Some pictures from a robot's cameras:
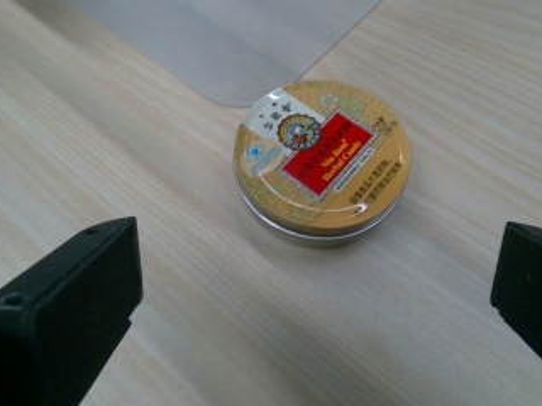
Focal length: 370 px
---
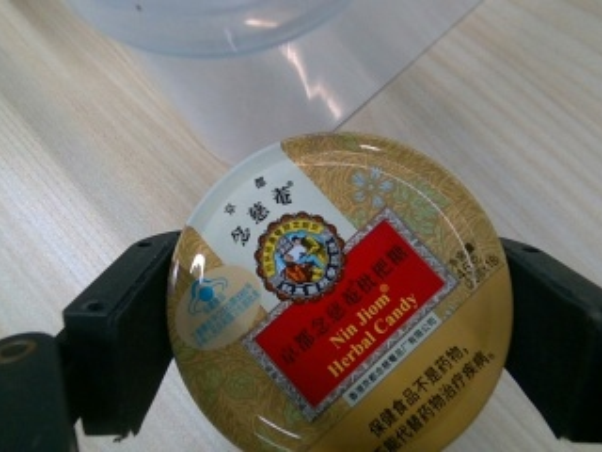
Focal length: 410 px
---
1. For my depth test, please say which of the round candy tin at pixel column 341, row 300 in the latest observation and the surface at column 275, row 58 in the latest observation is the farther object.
the surface at column 275, row 58 in the latest observation
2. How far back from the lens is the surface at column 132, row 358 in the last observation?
67 mm
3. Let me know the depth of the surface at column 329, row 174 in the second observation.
73 mm
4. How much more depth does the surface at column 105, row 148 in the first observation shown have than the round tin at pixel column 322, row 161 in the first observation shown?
32 mm
